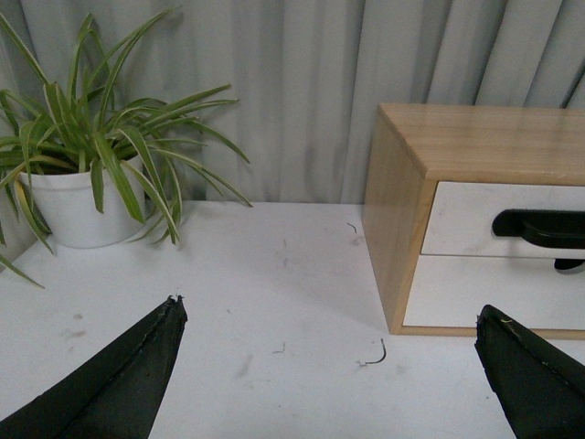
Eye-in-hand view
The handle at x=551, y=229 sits 32.9 cm from the gripper's fingertips.
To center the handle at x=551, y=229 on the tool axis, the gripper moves 23.2 cm right and 10.2 cm down.
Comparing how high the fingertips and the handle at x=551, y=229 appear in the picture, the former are lower.
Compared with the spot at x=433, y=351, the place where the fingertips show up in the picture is higher.
